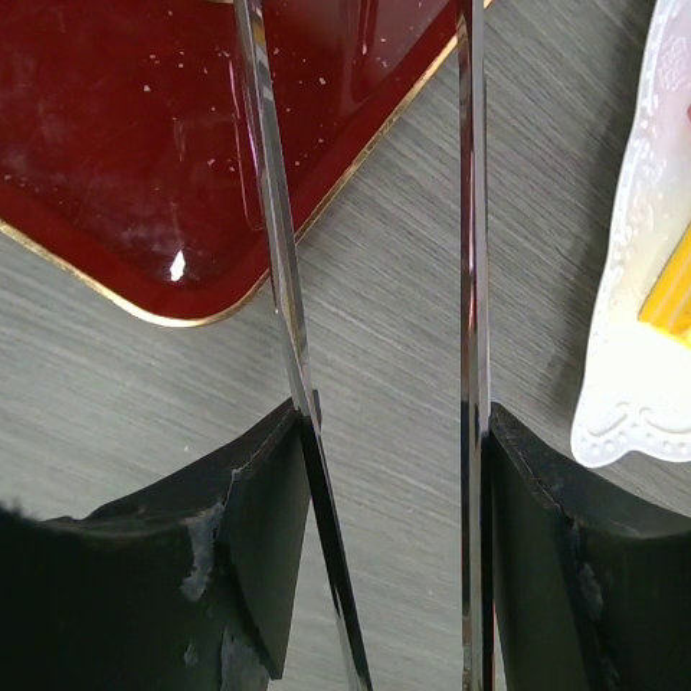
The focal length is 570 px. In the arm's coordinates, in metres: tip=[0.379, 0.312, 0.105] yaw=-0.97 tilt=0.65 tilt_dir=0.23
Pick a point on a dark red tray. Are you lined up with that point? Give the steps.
Dark red tray: pixel (97, 143)
Spot straight below the gripper: (340, 332)
Error right in the image ≈ -0.081 m
Error up in the image ≈ 0.071 m
Image right, in the arm's axes = (cos(yaw), sin(yaw)) = (cos(-0.97), sin(-0.97)) = (0.565, -0.825)
Image up, in the arm's axes = (-sin(yaw), cos(yaw)) = (0.825, 0.565)
Move = error right × image right + error up × image up = -0.081 × (0.565, -0.825) + 0.071 × (0.825, 0.565) = (0.013, 0.107) m
Goal = tip + move = (0.379, 0.312) + (0.013, 0.107) = (0.392, 0.419) m
Distance to move = √(0.013² + 0.107²) = 0.108 m
Lined up (within 0.02 m)? 0.108 ≥ 0.02, so no
